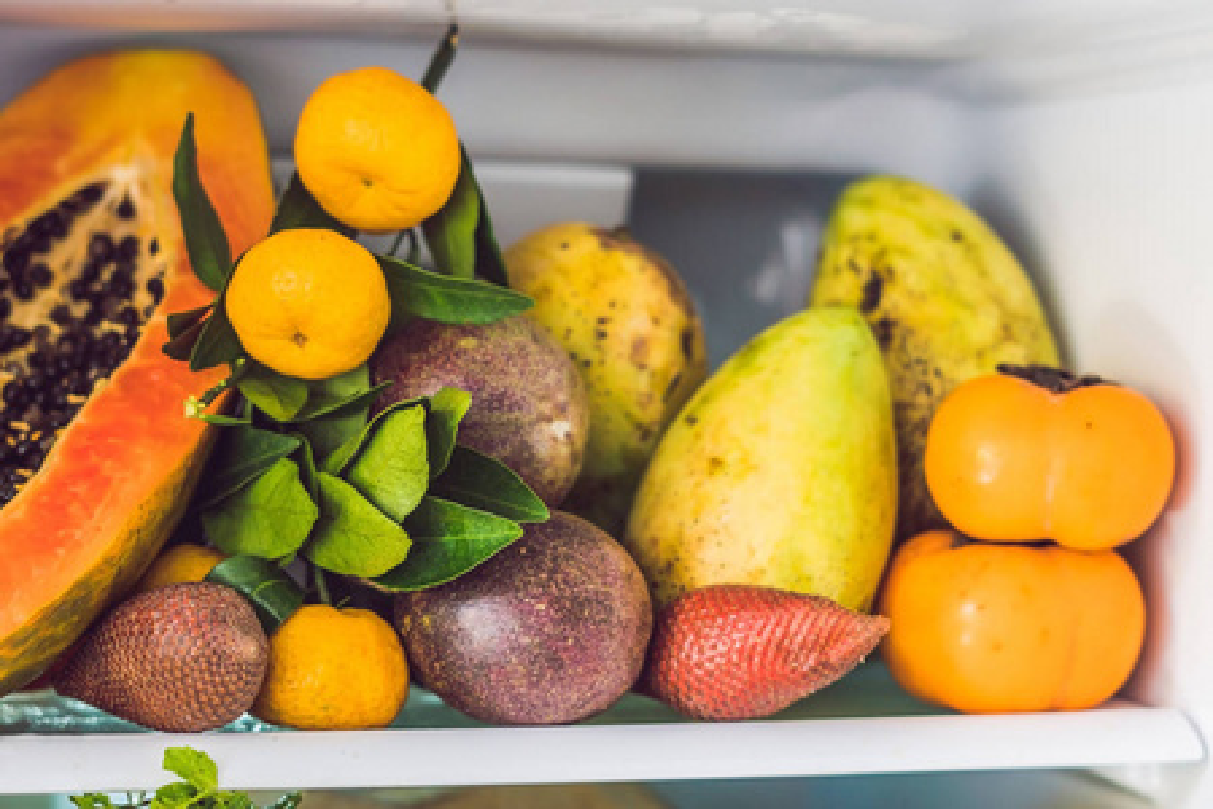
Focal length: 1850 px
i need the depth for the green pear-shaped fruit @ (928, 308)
60.8cm.
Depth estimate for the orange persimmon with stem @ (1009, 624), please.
52.6cm.
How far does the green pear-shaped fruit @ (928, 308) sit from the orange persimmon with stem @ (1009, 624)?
12.5cm.
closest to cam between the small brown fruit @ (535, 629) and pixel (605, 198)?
The small brown fruit @ (535, 629).
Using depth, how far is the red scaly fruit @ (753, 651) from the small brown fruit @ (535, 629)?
6.0cm.
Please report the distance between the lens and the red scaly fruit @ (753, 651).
50.4cm.
